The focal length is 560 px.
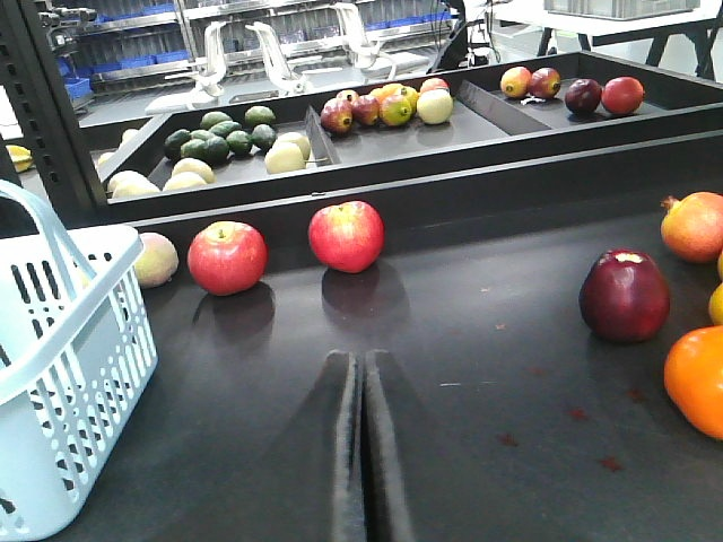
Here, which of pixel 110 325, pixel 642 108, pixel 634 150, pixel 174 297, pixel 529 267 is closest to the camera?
pixel 110 325

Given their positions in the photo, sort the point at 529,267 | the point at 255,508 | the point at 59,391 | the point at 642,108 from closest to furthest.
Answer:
the point at 255,508 < the point at 59,391 < the point at 529,267 < the point at 642,108

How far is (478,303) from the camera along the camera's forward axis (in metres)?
0.636

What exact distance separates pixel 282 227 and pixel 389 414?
751mm

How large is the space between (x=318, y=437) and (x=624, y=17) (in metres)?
2.411

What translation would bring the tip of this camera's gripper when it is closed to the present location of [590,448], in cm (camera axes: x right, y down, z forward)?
(17.8, 11.9, 31.1)

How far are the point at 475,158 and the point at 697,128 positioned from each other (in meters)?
0.373

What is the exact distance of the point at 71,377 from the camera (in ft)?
1.406

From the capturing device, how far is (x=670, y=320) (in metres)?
0.562

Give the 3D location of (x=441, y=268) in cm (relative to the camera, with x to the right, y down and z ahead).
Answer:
(10.9, 1.8, 72.6)

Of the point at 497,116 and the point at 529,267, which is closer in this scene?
the point at 529,267

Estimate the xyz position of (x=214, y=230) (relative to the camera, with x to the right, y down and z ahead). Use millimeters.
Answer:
(-185, -30, 722)

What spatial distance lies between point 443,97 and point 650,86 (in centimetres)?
45.7

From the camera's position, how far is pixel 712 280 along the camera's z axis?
0.616 m

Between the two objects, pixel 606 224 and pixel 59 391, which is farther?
pixel 606 224

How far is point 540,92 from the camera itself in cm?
141.7

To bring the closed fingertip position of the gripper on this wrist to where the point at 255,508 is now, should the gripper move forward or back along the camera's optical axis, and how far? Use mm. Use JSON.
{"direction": "back", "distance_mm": 57}

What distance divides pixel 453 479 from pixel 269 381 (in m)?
0.511

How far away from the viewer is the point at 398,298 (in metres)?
0.672

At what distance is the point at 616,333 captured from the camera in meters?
0.518

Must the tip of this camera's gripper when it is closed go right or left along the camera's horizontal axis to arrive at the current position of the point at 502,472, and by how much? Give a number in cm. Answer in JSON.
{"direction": "right", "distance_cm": 10.8}

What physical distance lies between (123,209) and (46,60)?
23.8 centimetres

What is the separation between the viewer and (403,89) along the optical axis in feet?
4.756

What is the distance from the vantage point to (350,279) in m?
0.733

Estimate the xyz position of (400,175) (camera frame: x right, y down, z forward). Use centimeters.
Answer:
(7.2, -13.2, 93.3)

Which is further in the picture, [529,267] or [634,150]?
[634,150]

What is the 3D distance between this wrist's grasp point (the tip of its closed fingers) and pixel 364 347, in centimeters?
47.7
